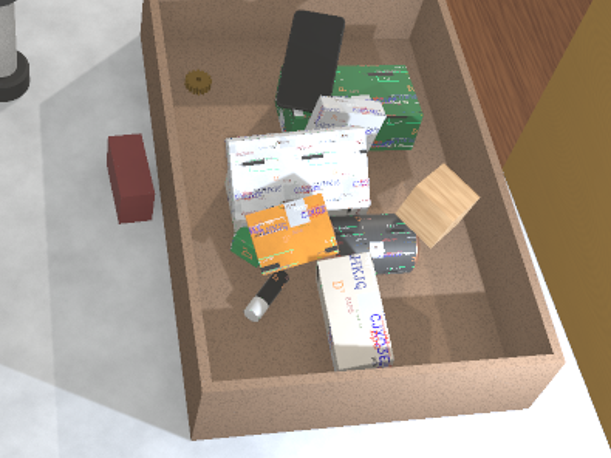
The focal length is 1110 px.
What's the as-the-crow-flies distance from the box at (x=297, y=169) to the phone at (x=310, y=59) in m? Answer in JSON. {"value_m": 0.20}
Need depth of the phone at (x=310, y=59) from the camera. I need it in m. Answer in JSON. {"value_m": 1.42}
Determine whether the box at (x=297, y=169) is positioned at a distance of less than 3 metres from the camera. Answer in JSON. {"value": true}
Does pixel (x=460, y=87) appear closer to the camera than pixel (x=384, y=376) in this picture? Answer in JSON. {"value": false}
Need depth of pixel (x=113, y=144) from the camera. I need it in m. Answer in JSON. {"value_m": 1.34}
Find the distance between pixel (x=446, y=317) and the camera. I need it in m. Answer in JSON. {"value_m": 1.35}
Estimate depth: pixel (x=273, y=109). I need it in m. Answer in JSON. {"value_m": 1.49}
